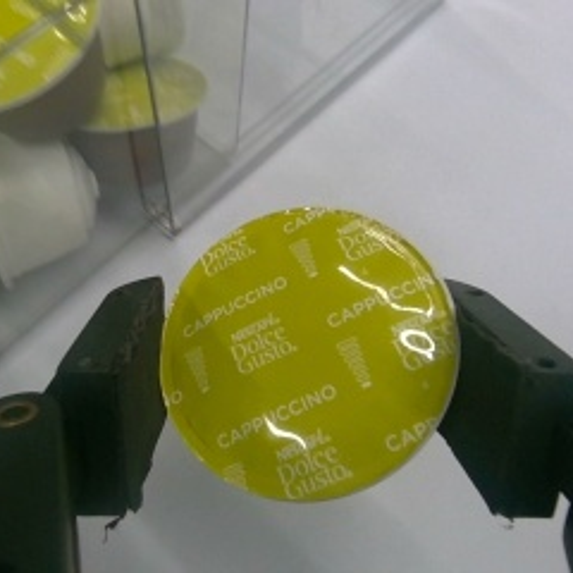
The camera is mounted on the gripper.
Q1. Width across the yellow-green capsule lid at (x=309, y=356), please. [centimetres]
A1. 4.3

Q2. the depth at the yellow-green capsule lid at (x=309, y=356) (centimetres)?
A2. 7.4

